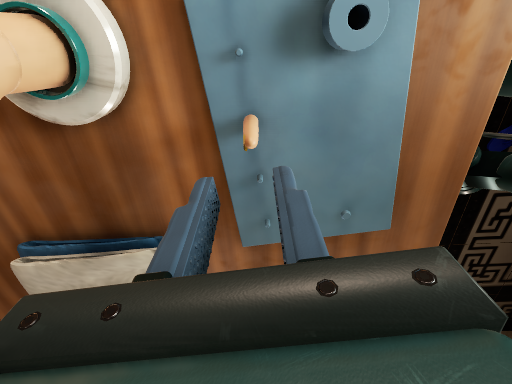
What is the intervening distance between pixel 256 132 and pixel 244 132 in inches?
0.43

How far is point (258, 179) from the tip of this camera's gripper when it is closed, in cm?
14.3

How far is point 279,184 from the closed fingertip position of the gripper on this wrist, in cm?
3.0

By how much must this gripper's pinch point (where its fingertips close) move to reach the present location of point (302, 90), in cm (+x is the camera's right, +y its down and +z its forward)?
(5.2, -9.7, 10.5)

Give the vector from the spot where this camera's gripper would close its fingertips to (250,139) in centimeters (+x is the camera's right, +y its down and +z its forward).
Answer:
(0.1, -4.2, 6.9)

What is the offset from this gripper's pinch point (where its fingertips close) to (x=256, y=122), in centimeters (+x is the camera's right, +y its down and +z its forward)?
(0.7, -6.5, 10.2)

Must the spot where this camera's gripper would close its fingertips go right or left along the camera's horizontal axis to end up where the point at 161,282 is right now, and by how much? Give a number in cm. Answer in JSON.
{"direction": "left", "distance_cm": 1.8}

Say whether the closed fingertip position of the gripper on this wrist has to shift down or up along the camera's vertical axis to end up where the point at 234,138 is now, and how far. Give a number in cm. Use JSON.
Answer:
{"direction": "up", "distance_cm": 5.5}

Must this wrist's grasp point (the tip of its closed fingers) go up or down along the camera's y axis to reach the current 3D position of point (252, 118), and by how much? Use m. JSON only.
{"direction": "up", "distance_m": 0.069}

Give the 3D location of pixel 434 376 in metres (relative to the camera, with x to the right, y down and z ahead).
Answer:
(0.027, 0.028, 0.040)

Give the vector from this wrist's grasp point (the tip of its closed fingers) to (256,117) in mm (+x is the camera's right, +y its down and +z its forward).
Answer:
(7, -74, 116)

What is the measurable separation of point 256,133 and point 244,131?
0.012 m

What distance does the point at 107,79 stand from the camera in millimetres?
238

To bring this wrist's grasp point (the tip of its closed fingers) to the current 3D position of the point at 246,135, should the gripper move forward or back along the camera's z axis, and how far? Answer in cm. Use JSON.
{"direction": "forward", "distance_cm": 7.5}

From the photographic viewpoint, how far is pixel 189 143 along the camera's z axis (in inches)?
11.61

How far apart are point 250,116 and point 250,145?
2.11 inches

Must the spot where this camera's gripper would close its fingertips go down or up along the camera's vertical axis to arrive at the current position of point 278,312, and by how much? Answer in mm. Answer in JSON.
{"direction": "down", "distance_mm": 28}

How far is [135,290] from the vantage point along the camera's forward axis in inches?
2.59

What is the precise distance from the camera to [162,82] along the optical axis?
0.263m

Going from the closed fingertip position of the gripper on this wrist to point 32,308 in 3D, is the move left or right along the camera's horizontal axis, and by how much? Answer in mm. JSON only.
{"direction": "left", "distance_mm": 51}
